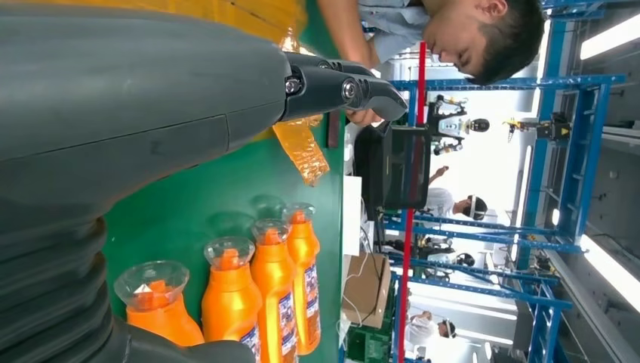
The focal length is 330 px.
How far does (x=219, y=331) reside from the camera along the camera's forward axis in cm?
39.7

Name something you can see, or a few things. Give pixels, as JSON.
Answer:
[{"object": "bottle caps", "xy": [229, 259]}]
